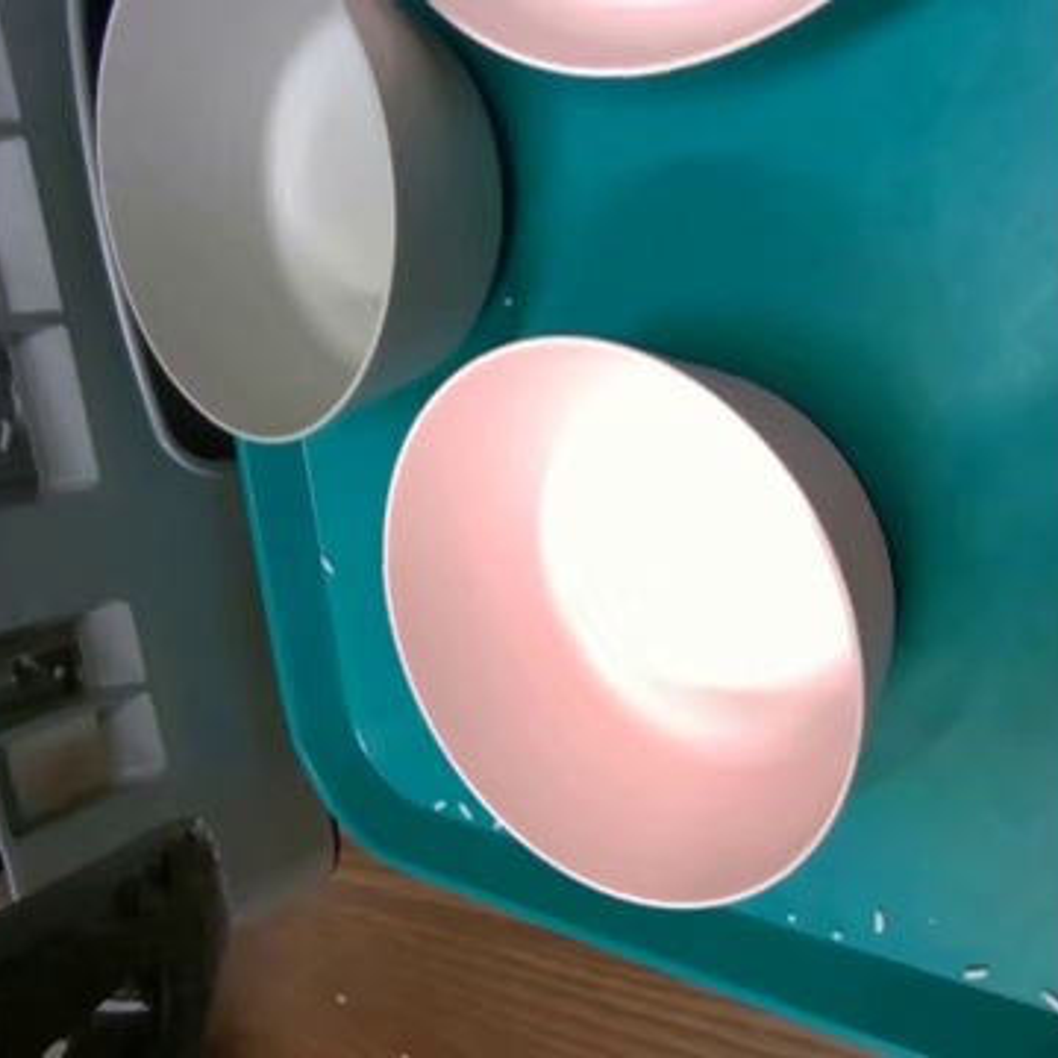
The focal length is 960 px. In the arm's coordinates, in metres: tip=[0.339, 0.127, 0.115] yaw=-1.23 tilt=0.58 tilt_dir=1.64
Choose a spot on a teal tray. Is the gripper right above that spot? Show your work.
Teal tray: at (994, 204)
Going straight down, the gripper lands at: (985, 561)
Error right in the picture ≈ -0.004 m
Error up in the picture ≈ 0.068 m
Picture right, in the arm's axes = (cos(yaw), sin(yaw)) = (cos(-1.23), sin(-1.23)) = (0.334, -0.942)
Picture up, in the arm's axes = (-sin(yaw), cos(yaw)) = (0.942, 0.334)
Move = error right × picture right + error up × picture up = -0.004 × (0.334, -0.942) + 0.068 × (0.942, 0.334) = (0.063, 0.026) m
Goal = tip + move = (0.339, 0.127) + (0.063, 0.026) = (0.402, 0.153) m
Distance to move = √(0.063² + 0.026²) = 0.068 m
Lined up (within 0.02 m)? 0.068 ≥ 0.02, so no
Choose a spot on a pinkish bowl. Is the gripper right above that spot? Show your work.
Pinkish bowl: at (624, 615)
Going straight down, the gripper lands at: (985, 561)
Error right in the picture ≈ -0.087 m
Error up in the picture ≈ -0.029 m
Picture right, in the arm's axes = (cos(yaw), sin(yaw)) = (cos(-1.23), sin(-1.23)) = (0.334, -0.942)
Picture up, in the arm's axes = (-sin(yaw), cos(yaw)) = (0.942, 0.334)
Move = error right × picture right + error up × picture up = -0.087 × (0.334, -0.942) + (-0.029) × (0.942, 0.334) = (-0.056, 0.072) m
Goal = tip + move = (0.339, 0.127) + (-0.056, 0.072) = (0.283, 0.199) m
Distance to move = √((-0.056)² + 0.072²) = 0.091 m
Lined up (within 0.02 m)? 0.091 ≥ 0.02, so no
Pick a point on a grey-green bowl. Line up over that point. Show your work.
Grey-green bowl: at (274, 192)
Going straight down, the gripper lands at: (985, 561)
Error right in the picture ≈ -0.209 m
Error up in the picture ≈ 0.076 m
Picture right, in the arm's axes = (cos(yaw), sin(yaw)) = (cos(-1.23), sin(-1.23)) = (0.334, -0.942)
Picture up, in the arm's axes = (-sin(yaw), cos(yaw)) = (0.942, 0.334)
Move = error right × picture right + error up × picture up = -0.209 × (0.334, -0.942) + 0.076 × (0.942, 0.334) = (0.002, 0.222) m
Goal = tip + move = (0.339, 0.127) + (0.002, 0.222) = (0.341, 0.349) m
Distance to move = √(0.002² + 0.222²) = 0.222 m
Already lined up (within 0.02 m)? 0.222 ≥ 0.02, so no
